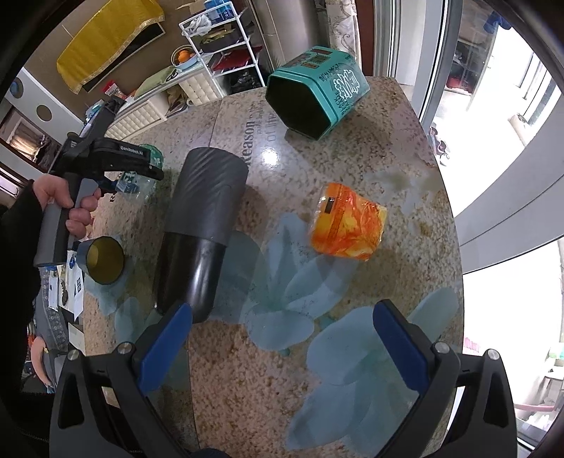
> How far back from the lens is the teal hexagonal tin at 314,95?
17.9 cm.
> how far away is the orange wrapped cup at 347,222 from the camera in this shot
15.9 cm.
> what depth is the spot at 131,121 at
132.4 cm.
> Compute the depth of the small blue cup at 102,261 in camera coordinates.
24.2 cm.
